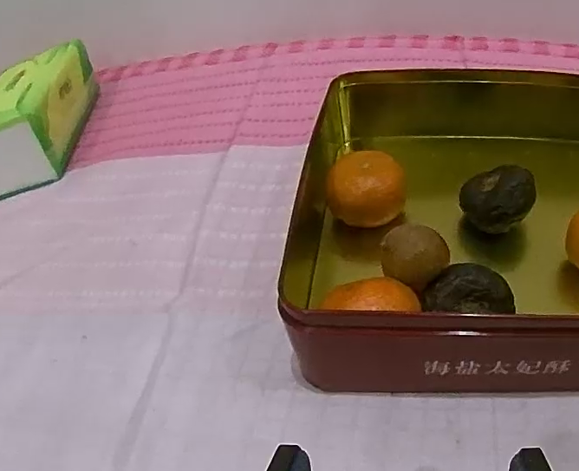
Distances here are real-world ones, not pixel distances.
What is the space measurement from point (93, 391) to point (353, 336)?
138 mm

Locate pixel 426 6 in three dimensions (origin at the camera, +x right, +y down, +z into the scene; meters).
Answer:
(0.104, -0.195, 0.411)

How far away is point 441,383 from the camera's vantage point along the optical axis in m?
0.198

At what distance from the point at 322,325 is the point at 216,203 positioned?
15.1 cm

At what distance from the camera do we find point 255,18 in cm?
45.2

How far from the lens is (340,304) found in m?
0.196

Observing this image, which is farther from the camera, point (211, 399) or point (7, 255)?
point (7, 255)

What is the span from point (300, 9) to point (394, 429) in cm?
36.7

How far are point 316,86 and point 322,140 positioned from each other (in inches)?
5.34

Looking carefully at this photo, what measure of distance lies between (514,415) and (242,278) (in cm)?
14.7

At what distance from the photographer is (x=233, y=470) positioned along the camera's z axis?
0.199 meters

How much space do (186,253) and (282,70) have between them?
199mm

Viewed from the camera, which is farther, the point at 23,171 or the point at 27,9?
the point at 27,9

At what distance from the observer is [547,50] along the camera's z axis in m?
0.389

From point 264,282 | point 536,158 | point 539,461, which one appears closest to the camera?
point 539,461

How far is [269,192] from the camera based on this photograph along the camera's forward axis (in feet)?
1.037

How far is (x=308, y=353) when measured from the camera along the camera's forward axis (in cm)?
19.9

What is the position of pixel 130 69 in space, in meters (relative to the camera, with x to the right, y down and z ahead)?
(-0.161, -0.164, 0.496)

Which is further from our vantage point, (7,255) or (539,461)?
(7,255)

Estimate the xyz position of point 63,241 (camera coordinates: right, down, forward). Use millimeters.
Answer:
(-148, -1, 329)

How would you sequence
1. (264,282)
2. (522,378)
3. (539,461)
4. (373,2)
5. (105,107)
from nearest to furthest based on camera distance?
1. (539,461)
2. (522,378)
3. (264,282)
4. (373,2)
5. (105,107)

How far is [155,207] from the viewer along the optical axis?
1.081ft

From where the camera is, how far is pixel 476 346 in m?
0.177
